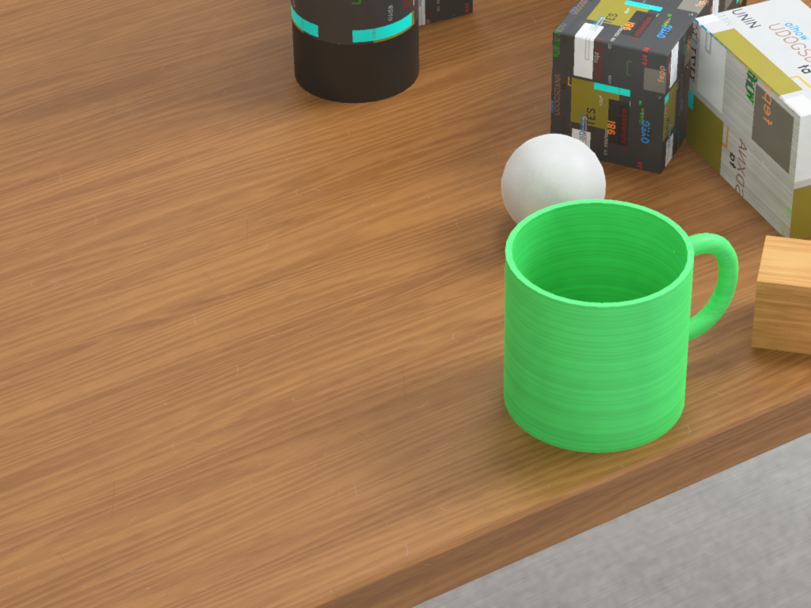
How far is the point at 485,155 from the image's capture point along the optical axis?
1.421m

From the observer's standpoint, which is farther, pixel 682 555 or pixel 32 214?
pixel 682 555

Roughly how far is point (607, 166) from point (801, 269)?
189 mm

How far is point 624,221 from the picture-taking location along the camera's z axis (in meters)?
1.225

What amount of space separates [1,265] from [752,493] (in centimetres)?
102.9

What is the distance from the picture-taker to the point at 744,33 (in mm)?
1367

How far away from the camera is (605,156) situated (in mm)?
1411

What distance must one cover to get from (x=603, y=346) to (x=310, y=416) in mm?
159

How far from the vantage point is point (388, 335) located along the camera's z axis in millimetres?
1282

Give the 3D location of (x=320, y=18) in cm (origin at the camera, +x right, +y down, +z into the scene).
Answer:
(-5.0, -16.7, 144.2)

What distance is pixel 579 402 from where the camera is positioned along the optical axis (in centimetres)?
118.6

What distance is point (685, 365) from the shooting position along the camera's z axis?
1211 millimetres

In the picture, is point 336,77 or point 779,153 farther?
point 336,77

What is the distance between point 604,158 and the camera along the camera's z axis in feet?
4.633

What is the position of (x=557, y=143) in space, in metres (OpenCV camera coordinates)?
(0.081, -0.086, 1.324)

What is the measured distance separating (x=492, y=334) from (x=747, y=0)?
39.0cm

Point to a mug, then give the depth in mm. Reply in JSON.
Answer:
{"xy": [609, 348], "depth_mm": 1165}

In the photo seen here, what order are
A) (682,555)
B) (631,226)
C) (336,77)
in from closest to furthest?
(631,226) < (336,77) < (682,555)
